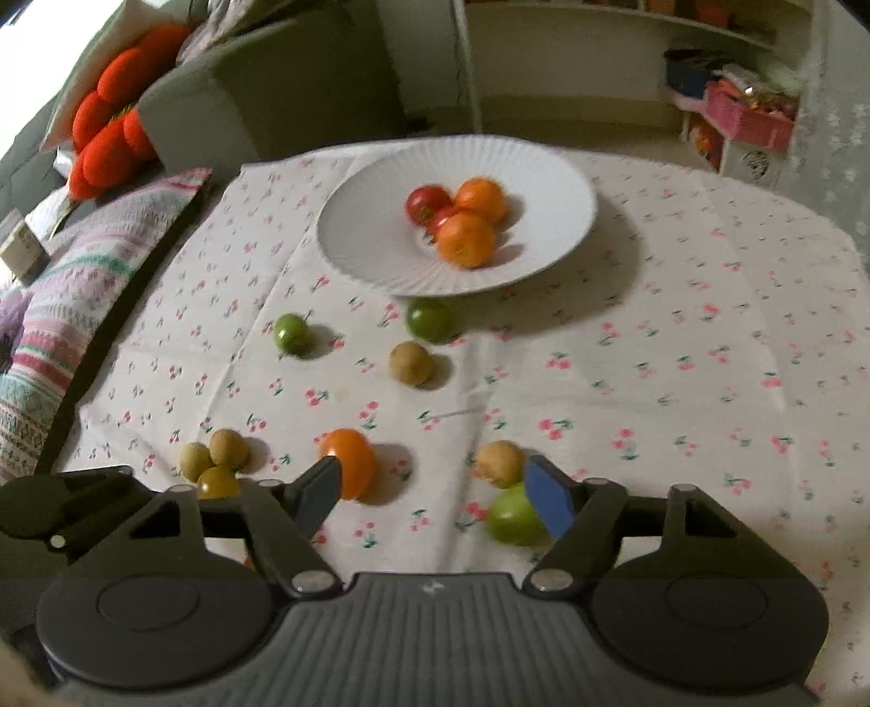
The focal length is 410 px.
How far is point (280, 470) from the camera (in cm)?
22.9
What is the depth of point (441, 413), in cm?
23.4
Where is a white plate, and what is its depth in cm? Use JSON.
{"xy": [370, 218], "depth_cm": 31.5}
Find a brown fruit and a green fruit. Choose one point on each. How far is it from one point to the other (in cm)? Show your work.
Brown fruit: at (499, 463), depth ≈ 19.5 cm
Green fruit: at (511, 522), depth ≈ 17.6 cm
Gap in the image plane ≈ 2.5 cm
Depth gap = 19.5 - 17.6 = 1.9 cm
Distance = sqrt(gap in the image plane^2 + depth gap^2) = sqrt(2.5^2 + 1.9^2) = 3.1 cm
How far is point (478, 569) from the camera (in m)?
0.18
